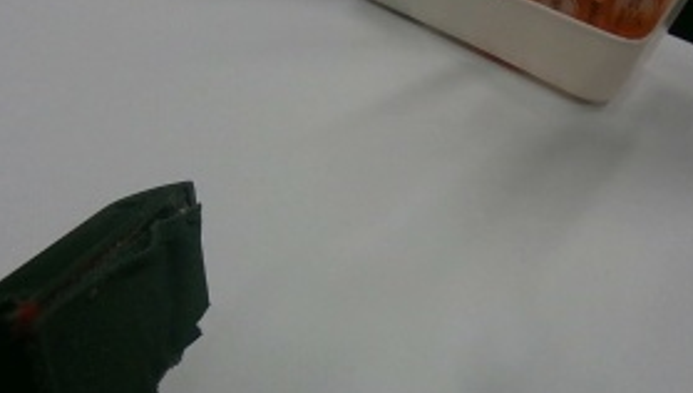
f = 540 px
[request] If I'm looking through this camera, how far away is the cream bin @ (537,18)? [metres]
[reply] 0.329 m.
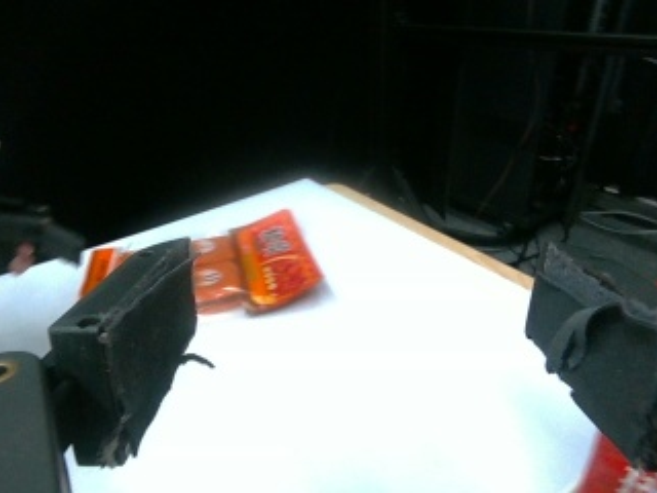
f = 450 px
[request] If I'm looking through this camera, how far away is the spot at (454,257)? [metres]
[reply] 0.544 m.
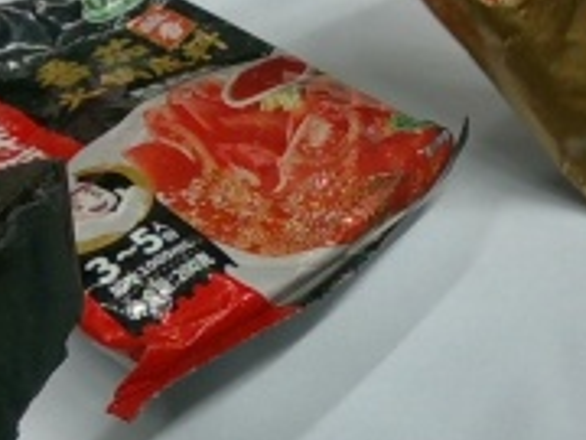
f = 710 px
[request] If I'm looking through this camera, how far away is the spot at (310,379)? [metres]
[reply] 0.205 m.
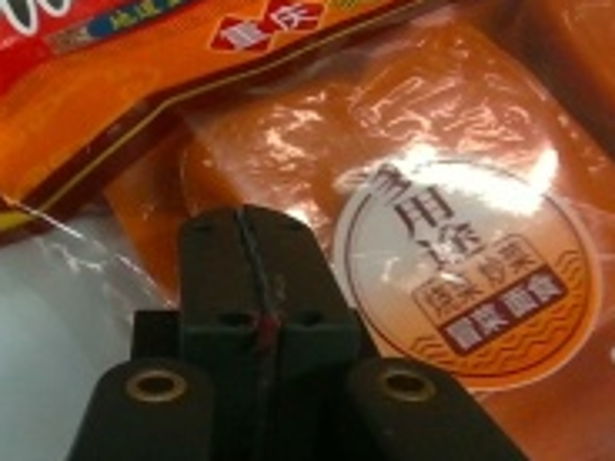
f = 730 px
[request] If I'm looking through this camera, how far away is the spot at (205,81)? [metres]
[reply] 0.111 m.
